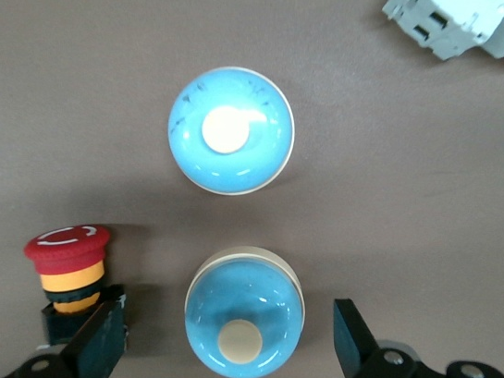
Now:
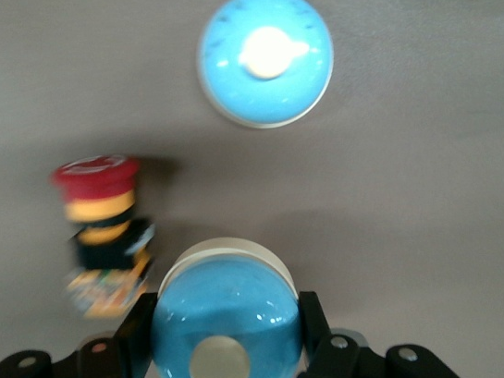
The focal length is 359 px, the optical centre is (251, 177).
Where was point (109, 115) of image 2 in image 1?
[85, 186]
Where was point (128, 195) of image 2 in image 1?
[99, 265]
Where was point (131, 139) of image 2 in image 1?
[106, 207]
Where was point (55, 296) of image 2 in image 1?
hidden
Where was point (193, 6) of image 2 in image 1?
[164, 83]
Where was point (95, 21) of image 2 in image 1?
[73, 99]
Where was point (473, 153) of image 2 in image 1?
[441, 212]
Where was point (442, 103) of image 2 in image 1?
[405, 165]
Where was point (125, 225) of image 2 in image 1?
[96, 295]
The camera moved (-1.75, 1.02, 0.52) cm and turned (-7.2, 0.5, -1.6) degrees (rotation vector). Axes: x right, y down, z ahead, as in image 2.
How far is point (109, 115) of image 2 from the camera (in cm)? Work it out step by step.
Same point in image 1: (85, 186)
Lens distortion: small
Without the rotation = (85, 186) rotated by (7.2, -0.5, 1.6) degrees = (81, 136)
Shift in x = 81 - 109 = -28 px
Pixels from centre = 81 - 251 = -170 px
Depth = (focal length · move right - pixels from centre · move ahead) / shift = (359 · (-1.75) - (-170) · 0.52) / (-28) = (-628.25 - (-88.4)) / (-28) = -539.85 / (-28) = 19.3 cm
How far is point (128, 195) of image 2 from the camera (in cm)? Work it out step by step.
Same point in image 1: (99, 265)
Lens distortion: small
Without the rotation = (99, 265) rotated by (7.2, -0.5, 1.6) degrees = (97, 214)
Shift in x = 97 - 128 = -31 px
Pixels from centre = 97 - 251 = -154 px
Depth = (focal length · move right - pixels from centre · move ahead) / shift = (359 · (-1.75) - (-154) · 0.52) / (-31) = (-628.25 - (-80.08)) / (-31) = -548.17 / (-31) = 17.7 cm
